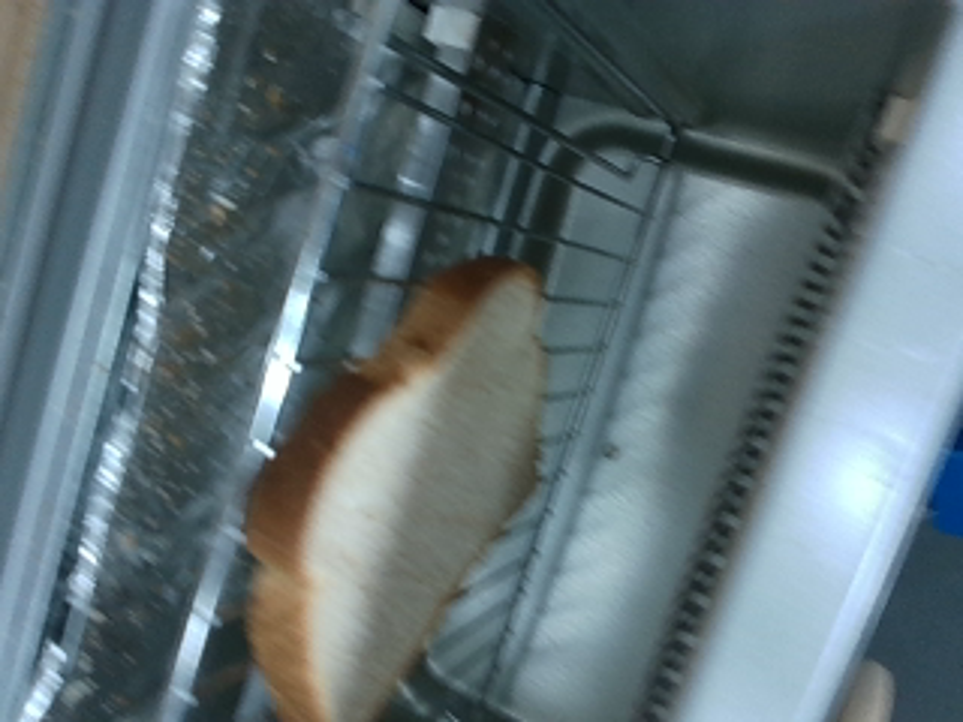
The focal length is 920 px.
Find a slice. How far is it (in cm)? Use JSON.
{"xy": [407, 467], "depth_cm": 20.2}
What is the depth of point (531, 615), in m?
0.400
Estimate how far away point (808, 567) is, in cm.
15.8
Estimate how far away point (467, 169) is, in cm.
29.5
